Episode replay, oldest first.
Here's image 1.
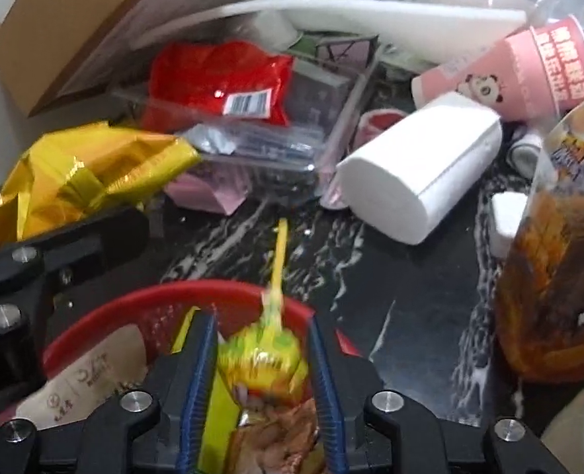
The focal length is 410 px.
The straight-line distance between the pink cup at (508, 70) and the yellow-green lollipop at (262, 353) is 12.5 inches.
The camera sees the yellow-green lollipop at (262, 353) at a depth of 4.1 inches.
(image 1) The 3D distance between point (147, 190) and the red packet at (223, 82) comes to 9.8 inches.
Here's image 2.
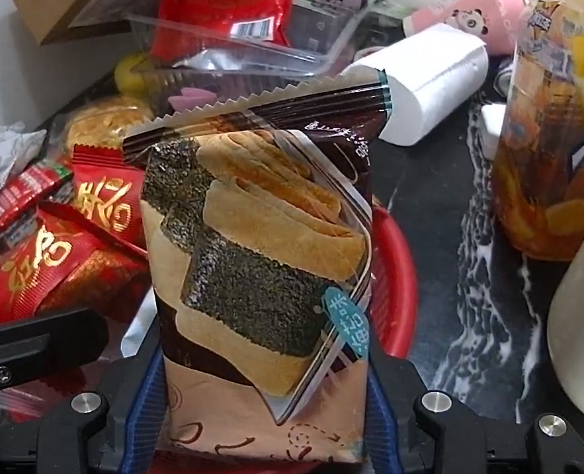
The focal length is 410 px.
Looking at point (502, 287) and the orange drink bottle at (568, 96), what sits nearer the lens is the orange drink bottle at (568, 96).
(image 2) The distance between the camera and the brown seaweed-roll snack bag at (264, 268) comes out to 3.5 inches.
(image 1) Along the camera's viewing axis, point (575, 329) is 5.7 inches out.
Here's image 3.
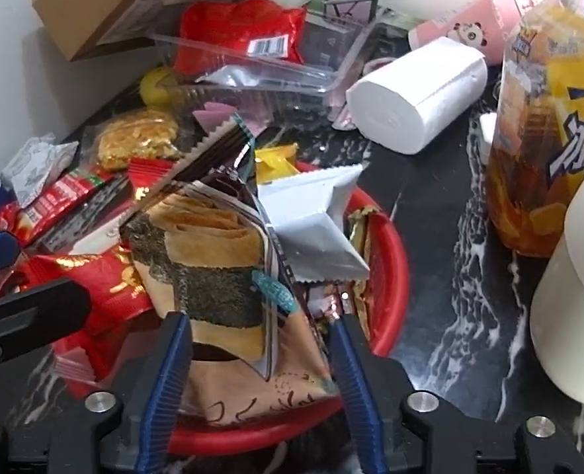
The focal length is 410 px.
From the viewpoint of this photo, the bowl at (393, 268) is 7.1 inches away.
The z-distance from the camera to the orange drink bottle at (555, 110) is 6.3 inches.
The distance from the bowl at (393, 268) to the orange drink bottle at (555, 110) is 4.5 inches.
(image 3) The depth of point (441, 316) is 8.8 inches.
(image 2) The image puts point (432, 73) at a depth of 10.7 inches.
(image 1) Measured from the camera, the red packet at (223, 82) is 13.4 inches away.
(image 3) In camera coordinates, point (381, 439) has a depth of 2.8 inches.
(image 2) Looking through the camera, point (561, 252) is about 7.6 inches away.
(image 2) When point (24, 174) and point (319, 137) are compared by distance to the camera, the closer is point (319, 137).
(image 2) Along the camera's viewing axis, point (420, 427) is 2.9 inches out.
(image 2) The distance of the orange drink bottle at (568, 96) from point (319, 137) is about 5.2 inches.
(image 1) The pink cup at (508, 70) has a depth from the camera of 11.4 inches.
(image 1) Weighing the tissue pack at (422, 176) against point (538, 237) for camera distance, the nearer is point (538, 237).
